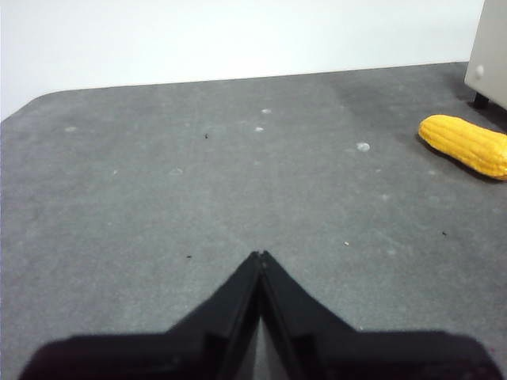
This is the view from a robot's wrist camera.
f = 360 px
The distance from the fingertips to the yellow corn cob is 338 millimeters.
